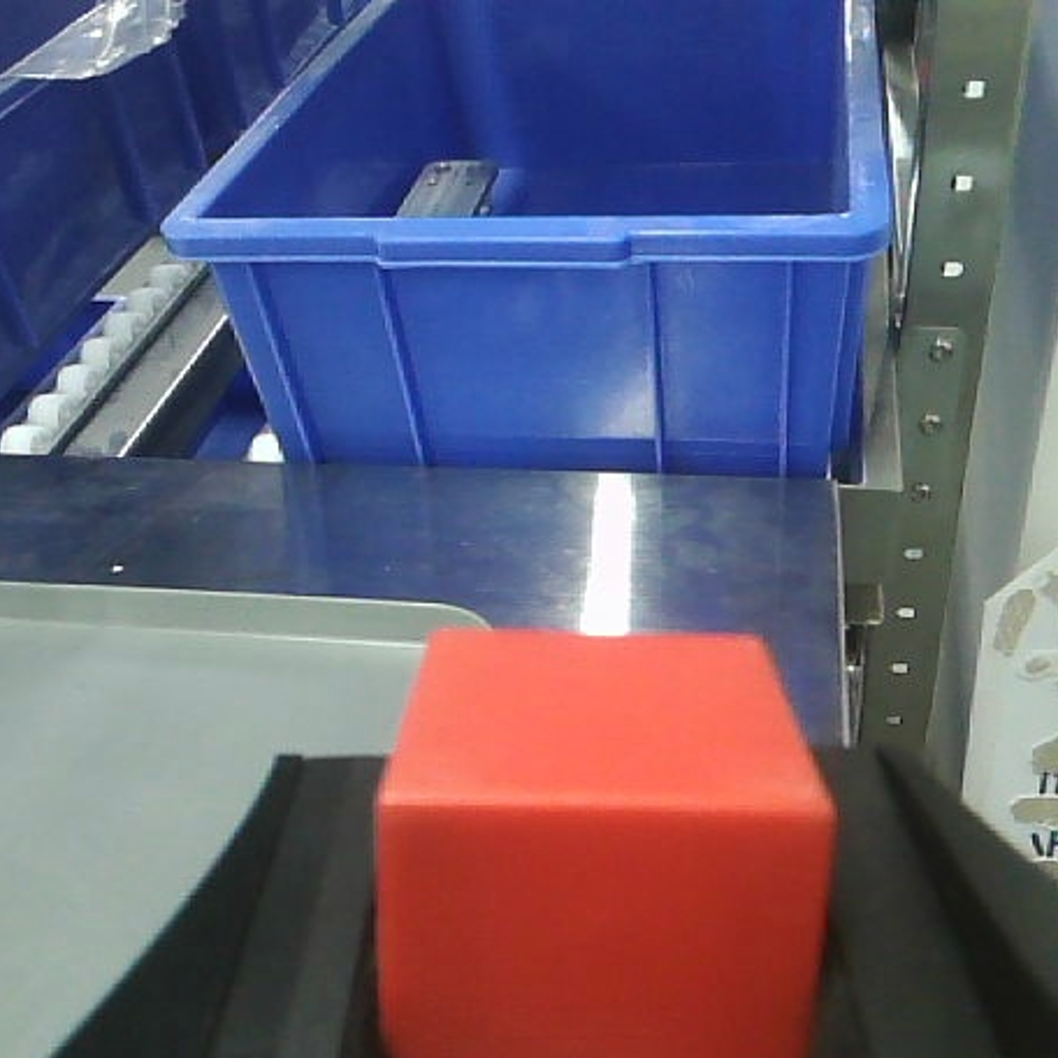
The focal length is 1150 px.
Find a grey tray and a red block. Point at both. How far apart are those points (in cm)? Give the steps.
Grey tray: at (59, 748), depth ≈ 44.6 cm
Red block: at (604, 848), depth ≈ 8.2 cm
Gap in the image plane ≈ 21.4 cm
Depth gap = 44.6 - 8.2 = 36.4 cm
Total distance = √(gap in the image plane² + depth gap²) = √(21.4² + 36.4²) = 42.2 cm
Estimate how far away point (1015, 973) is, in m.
0.077
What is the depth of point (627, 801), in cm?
8.1
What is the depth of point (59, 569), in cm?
56.5
